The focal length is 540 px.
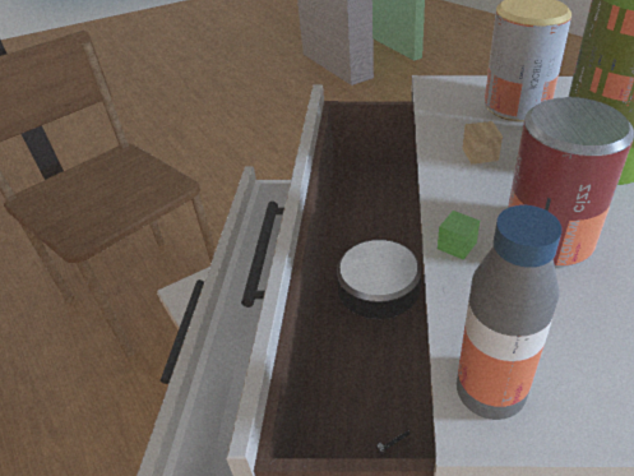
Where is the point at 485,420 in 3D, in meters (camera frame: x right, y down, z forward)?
(0.102, 0.110, 0.316)

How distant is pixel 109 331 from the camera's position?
6.470 feet

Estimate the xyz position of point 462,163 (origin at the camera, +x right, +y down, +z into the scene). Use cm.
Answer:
(14.2, -7.2, 51.5)

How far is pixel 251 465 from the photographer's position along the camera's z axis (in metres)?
0.34

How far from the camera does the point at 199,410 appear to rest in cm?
53.7

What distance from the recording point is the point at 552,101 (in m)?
0.38

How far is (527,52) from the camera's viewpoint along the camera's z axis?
20.13 inches

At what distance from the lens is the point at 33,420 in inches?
68.48

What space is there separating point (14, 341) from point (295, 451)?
1833 millimetres

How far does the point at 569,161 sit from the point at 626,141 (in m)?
0.04

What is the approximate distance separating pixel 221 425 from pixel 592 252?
16.52 inches

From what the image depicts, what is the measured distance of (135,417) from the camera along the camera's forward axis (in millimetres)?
1706

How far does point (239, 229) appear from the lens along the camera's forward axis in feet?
2.30

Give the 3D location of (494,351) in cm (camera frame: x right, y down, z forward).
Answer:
(9.3, 6.0, 27.5)

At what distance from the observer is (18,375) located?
187.0 centimetres
